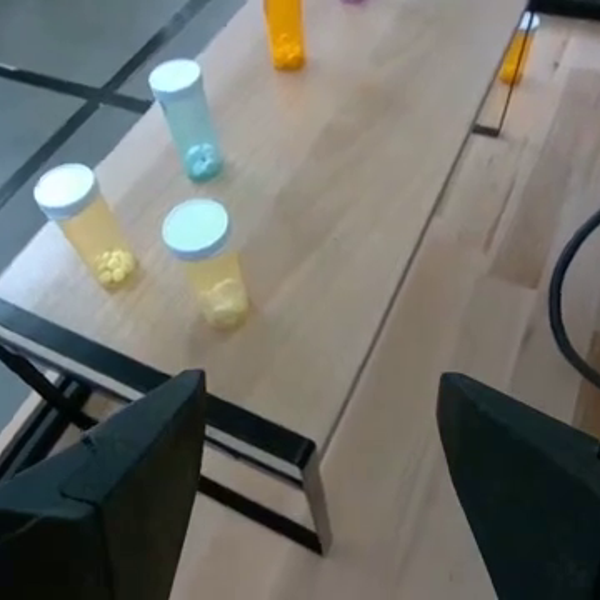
Estimate how much forward motion is left before the fingertips draw even with the orange bottle located at (282,42). A rough figure will do. Roughly 29cm.
Could you estimate how far the yellow bottle located at (70,200) is from the camera? A rough figure will do. The depth is 23cm.
how much do we shift the wrist sideways to center the fingers on the yellow bottle located at (70,200)
A rough figure will do. 10cm left, roughly.
